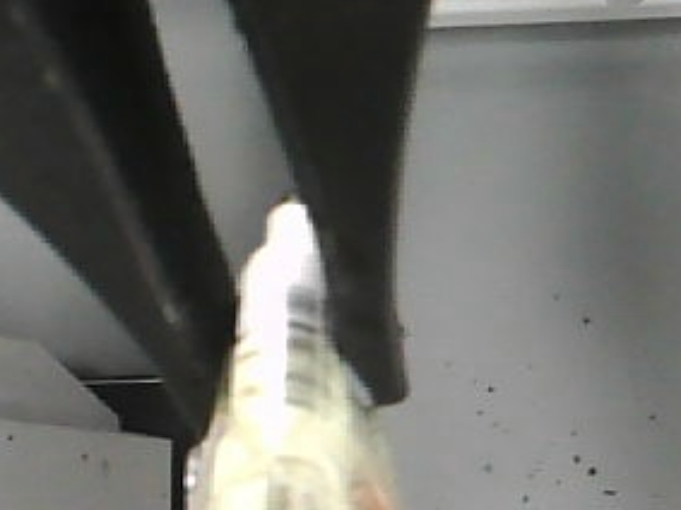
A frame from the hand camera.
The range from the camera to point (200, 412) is 13.6 centimeters.
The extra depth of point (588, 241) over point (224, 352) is 104.3 centimeters.
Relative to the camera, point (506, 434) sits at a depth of 112.2 centimeters.
